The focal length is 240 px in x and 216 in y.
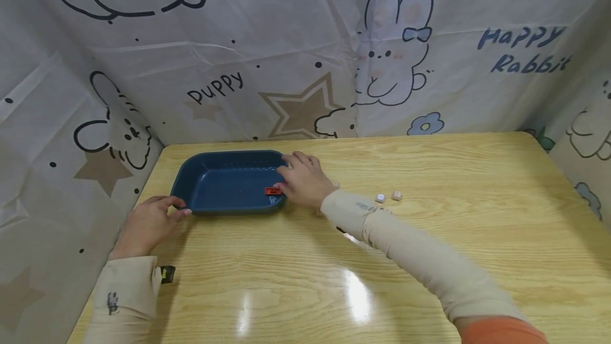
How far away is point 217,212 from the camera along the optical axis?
20.82 inches

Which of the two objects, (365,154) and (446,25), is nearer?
(446,25)

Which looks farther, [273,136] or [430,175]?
[273,136]

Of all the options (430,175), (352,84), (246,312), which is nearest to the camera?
(246,312)

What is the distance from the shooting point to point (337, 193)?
0.380m

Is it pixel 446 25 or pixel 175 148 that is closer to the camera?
pixel 446 25

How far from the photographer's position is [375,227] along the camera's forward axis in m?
0.327

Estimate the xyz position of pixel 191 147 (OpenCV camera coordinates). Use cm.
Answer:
(-31.9, -7.3, 63.4)

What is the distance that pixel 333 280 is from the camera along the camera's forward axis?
17.30 inches

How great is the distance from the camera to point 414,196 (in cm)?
54.0

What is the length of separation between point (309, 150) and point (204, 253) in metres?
0.362

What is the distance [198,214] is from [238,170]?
157mm

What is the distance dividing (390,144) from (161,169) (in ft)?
1.997

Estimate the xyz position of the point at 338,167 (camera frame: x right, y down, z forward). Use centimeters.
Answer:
(7.0, -1.4, 59.5)

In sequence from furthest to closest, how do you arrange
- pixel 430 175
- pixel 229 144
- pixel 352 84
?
pixel 229 144
pixel 430 175
pixel 352 84

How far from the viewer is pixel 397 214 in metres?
0.510

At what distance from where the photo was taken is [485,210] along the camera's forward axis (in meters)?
0.508

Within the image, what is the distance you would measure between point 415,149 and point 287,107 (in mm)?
349

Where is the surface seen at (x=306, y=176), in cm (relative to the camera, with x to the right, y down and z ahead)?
(-0.8, 0.8, 40.8)

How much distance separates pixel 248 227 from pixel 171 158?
318mm

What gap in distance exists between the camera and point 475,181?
21.81 inches

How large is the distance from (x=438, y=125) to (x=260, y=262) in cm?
57.0

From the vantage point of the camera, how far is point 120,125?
543 millimetres
